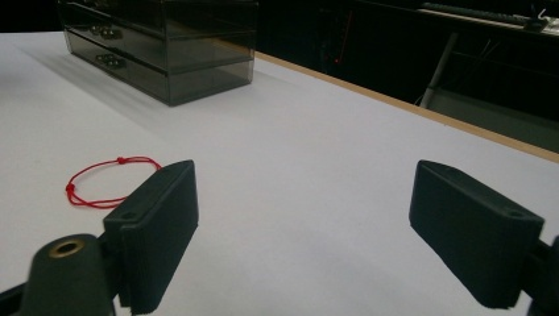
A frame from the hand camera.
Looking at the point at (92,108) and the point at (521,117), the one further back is the point at (521,117).
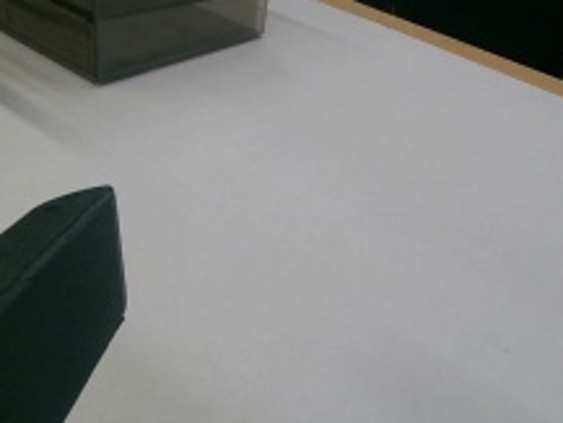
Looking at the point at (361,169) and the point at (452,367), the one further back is the point at (361,169).
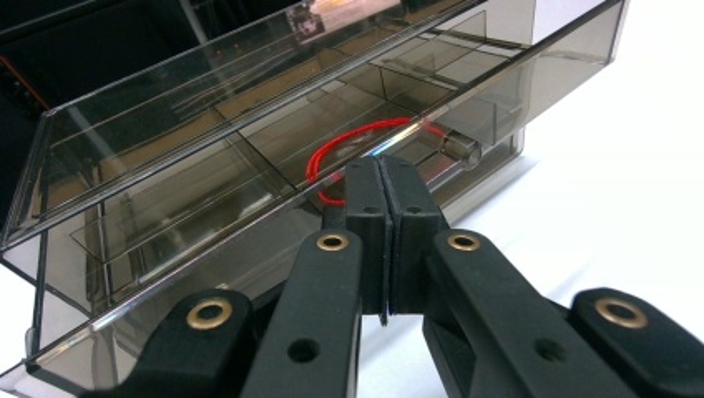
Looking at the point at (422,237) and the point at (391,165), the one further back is the point at (391,165).
